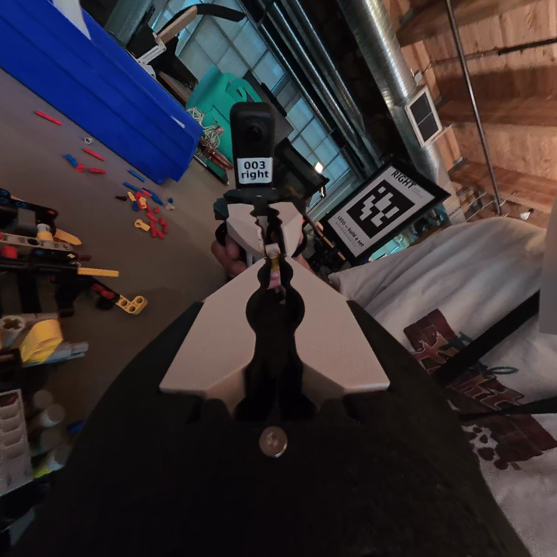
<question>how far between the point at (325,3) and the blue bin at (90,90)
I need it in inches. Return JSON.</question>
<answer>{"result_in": 221.2}</answer>
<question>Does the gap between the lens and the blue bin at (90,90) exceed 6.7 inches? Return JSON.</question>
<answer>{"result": true}</answer>
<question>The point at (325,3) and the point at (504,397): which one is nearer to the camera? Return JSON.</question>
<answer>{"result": "point at (504,397)"}</answer>
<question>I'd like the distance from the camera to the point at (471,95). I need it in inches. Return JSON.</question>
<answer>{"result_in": 101.0}</answer>
